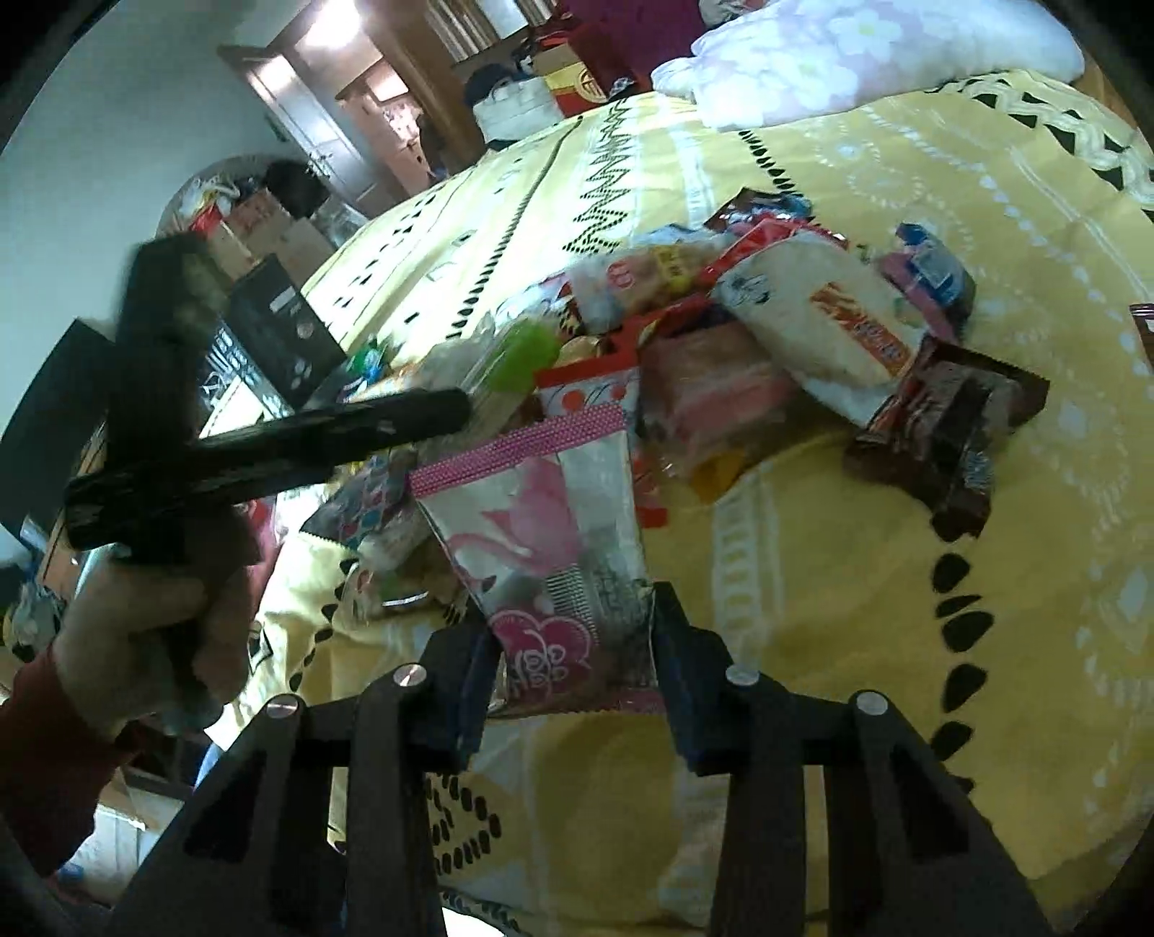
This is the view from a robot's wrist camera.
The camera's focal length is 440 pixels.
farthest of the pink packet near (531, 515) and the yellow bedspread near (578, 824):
yellow bedspread
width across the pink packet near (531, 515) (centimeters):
4
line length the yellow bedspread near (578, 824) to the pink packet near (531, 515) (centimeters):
12
